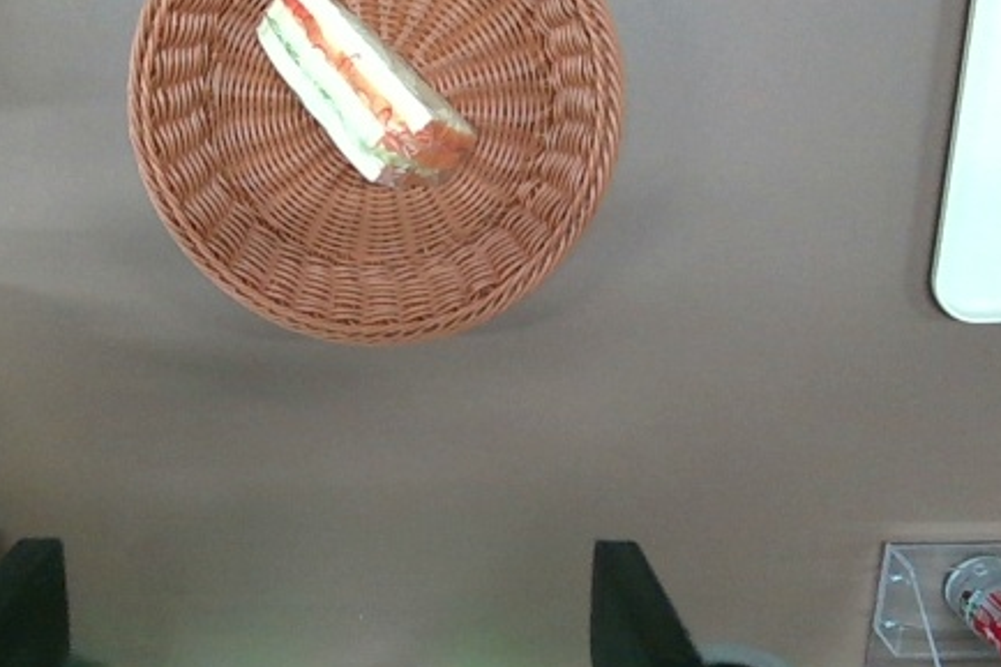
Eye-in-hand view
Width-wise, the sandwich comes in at 2.1 in.
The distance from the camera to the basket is 22.7 in.
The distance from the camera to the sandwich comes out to 18.8 in.
